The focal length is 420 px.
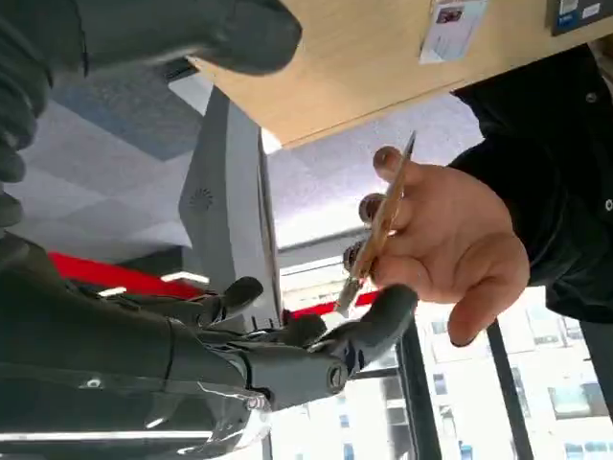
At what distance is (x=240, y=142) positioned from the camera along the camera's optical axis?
1439mm

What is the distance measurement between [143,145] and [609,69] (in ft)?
5.683

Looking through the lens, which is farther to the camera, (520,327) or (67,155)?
(520,327)

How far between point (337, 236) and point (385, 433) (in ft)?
5.074

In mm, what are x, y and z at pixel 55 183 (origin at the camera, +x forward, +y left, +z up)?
(2053, 1261, 233)

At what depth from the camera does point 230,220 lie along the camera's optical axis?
1272 millimetres

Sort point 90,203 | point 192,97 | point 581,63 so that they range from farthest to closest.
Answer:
point 90,203 > point 192,97 > point 581,63

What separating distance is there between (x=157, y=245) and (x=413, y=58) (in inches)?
112.83

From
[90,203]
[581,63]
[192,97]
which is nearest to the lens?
[581,63]

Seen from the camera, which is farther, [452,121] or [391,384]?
[391,384]

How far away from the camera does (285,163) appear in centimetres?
219.1

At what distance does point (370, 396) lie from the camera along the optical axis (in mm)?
3177

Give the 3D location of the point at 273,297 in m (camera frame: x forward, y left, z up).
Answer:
(1.420, 0.114, -0.232)

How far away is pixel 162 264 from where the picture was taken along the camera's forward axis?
3158mm

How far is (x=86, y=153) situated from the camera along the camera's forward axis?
1861 mm

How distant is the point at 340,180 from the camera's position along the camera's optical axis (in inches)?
97.38

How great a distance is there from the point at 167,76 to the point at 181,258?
186.0 cm

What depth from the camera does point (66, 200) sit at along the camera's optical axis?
2.234 metres

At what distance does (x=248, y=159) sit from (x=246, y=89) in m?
0.977

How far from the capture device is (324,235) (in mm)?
3371

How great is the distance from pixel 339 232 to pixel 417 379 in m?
1.248

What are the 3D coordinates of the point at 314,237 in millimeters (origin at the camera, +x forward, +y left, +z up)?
(3372, -64, -59)

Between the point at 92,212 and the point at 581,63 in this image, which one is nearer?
the point at 581,63
